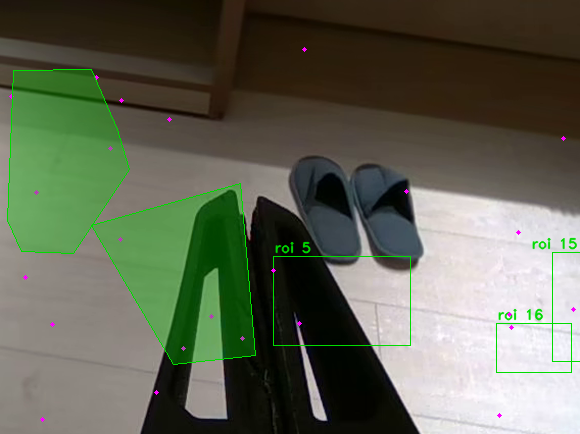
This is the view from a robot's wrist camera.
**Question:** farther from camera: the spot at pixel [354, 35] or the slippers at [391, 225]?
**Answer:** The spot at pixel [354, 35].

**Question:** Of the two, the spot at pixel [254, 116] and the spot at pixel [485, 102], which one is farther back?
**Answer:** The spot at pixel [485, 102].

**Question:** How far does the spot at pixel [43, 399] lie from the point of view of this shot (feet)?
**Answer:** ~2.6 ft.

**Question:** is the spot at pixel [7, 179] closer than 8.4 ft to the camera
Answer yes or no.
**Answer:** Yes.

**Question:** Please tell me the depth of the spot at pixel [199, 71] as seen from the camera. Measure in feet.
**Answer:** ~4.4 ft.

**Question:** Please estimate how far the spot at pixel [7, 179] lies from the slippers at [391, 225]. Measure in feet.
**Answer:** ~2.2 ft.

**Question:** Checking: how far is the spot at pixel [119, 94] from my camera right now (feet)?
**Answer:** ~4.3 ft.

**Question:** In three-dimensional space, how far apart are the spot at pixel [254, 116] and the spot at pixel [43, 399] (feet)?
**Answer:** ~2.5 ft.

